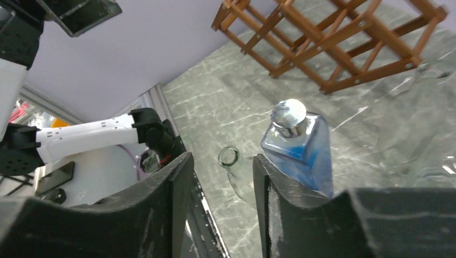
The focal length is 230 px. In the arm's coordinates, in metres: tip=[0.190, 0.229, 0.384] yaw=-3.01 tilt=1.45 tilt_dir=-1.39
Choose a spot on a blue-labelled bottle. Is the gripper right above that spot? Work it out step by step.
Blue-labelled bottle: at (295, 142)
Where the gripper would land: (299, 237)
Gap right in the image ≈ 0.039 m
Gap up in the image ≈ 0.054 m
Image right, in the arm's axes = (cos(yaw), sin(yaw)) = (cos(-3.01), sin(-3.01)) = (-0.991, -0.131)
Image up, in the arm's axes = (-sin(yaw), cos(yaw)) = (0.131, -0.991)
Move = gap right · image right + gap up · image up = 0.039 · (-0.991, -0.131) + 0.054 · (0.131, -0.991) = (-0.032, -0.059) m
New position = tip + move = (0.190, 0.229) + (-0.032, -0.059) = (0.158, 0.170) m
Length of the move = √((-0.032)² + (-0.059)²) = 0.067 m
Lined up (within 0.02 m)? 0.067 ≥ 0.02, so no
